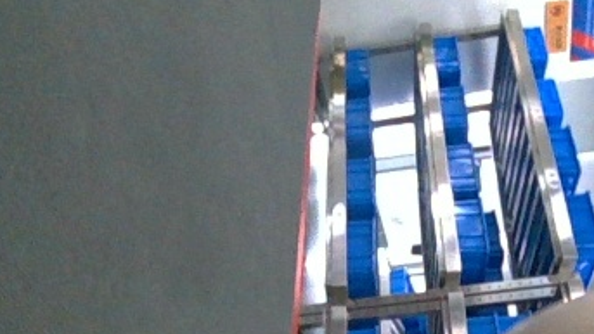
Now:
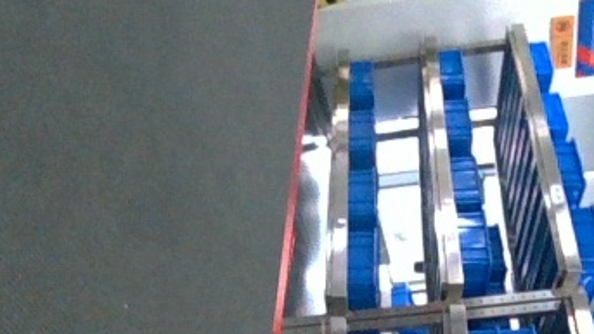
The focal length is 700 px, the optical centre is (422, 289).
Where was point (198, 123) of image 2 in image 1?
[223, 167]
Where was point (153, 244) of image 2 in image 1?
[193, 288]
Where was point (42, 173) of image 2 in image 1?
[109, 245]
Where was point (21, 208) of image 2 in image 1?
[97, 279]
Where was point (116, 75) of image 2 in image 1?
[158, 141]
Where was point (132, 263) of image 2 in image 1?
[178, 308]
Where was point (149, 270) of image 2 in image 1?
[191, 312]
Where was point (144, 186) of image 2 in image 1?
[184, 236]
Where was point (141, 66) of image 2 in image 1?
[176, 127]
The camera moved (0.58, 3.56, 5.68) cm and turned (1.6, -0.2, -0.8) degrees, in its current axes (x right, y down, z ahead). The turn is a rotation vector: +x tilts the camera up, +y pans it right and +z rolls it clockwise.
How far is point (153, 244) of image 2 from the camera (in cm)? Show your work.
Same point in image 1: (193, 288)
Lens distortion: small
Without the rotation = (193, 288) rotated by (-1.6, 0.2, 0.8) degrees = (196, 304)
Parallax in y = 304 - 244 = 60 px
Pixels from centre = 304 - 289 = 15 px
Depth = (focal length * move down - pixels from centre * move ahead) / parallax = (700 * 3.56 - 15 * 5.68) / 60 = (2492 - 85.2) / 60 = 2406.8 / 60 = 40.1 cm
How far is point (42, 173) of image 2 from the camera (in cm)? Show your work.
Same point in image 1: (109, 245)
Lens distortion: small
Without the rotation = (109, 245) rotated by (-1.6, 0.2, 0.8) degrees = (113, 260)
Parallax in y = 260 - 173 = 87 px
Pixels from centre = 260 - 289 = -29 px
Depth = (focal length * move down - pixels from centre * move ahead) / parallax = (700 * 3.56 - (-29) * 5.68) / 87 = (2492 - (-164.72)) / 87 = 2656.72 / 87 = 30.5 cm
